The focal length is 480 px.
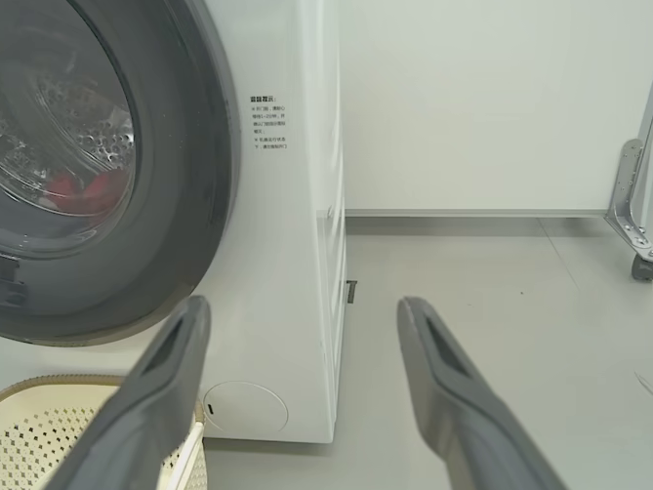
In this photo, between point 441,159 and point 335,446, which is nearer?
point 335,446

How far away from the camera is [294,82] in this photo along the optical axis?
0.41 meters

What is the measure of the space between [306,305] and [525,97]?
0.69 meters

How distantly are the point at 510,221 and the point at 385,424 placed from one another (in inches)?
28.29

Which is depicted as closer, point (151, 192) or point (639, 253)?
point (151, 192)

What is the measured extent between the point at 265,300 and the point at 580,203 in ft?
2.65

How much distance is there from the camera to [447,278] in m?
0.99

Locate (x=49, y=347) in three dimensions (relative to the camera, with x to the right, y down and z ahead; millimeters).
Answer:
(-343, 125, 549)

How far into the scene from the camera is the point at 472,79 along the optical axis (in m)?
0.95

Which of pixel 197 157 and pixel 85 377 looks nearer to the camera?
pixel 197 157

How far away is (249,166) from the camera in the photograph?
438 millimetres

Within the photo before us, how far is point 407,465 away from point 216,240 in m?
0.40

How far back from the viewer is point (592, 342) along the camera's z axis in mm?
795

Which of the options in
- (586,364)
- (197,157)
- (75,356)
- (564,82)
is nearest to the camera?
(197,157)

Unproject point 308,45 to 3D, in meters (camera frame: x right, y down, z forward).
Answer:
(-0.016, -0.164, 0.415)

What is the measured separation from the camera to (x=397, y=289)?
961mm

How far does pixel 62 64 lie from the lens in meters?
0.45

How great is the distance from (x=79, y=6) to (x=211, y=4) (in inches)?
4.10

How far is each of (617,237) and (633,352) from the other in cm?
40.6

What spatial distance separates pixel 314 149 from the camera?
44.1 centimetres

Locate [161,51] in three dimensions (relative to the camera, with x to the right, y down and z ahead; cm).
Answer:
(-12.7, -14.7, 37.2)

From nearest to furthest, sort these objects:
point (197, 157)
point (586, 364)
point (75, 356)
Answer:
point (197, 157)
point (75, 356)
point (586, 364)

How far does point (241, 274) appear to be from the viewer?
0.49 m
